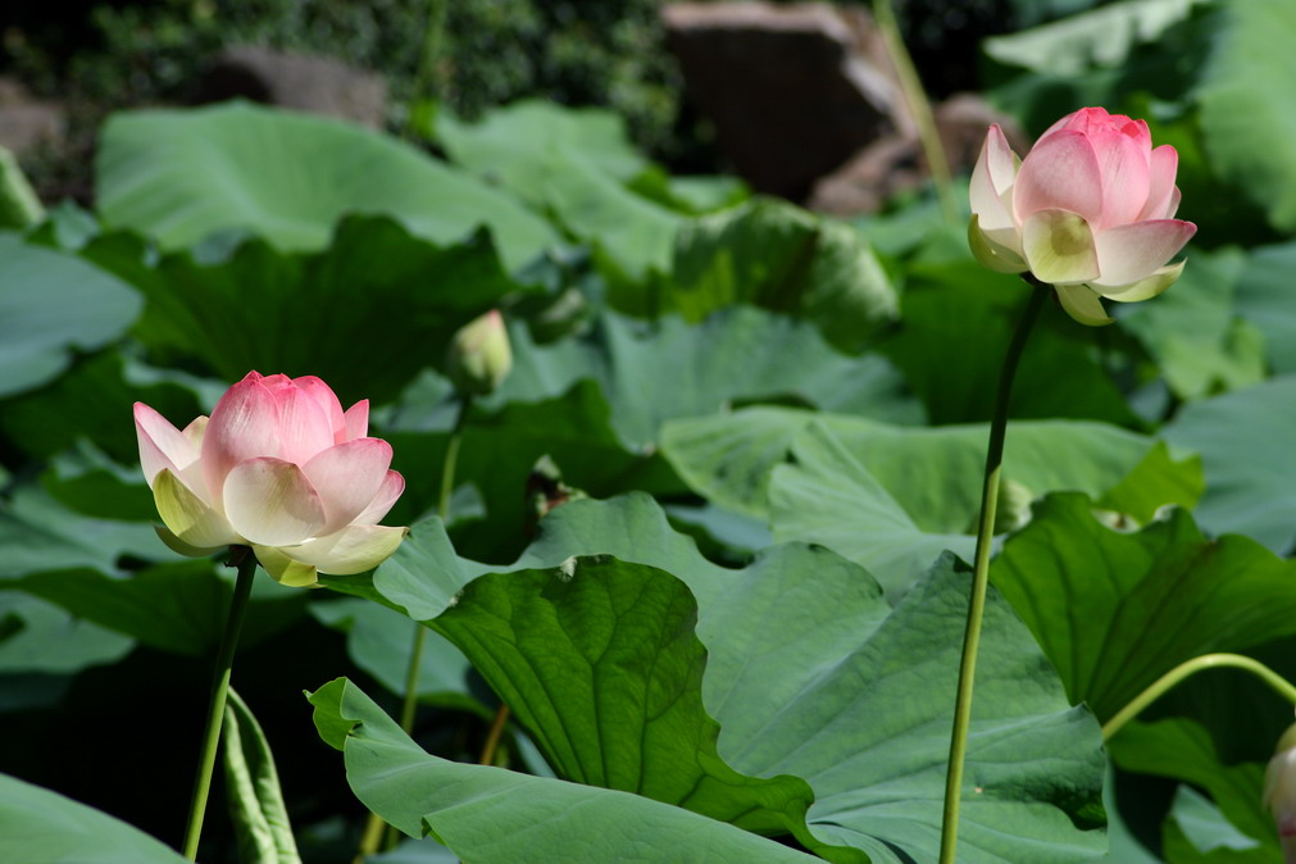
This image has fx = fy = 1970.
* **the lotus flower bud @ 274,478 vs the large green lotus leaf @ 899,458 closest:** the lotus flower bud
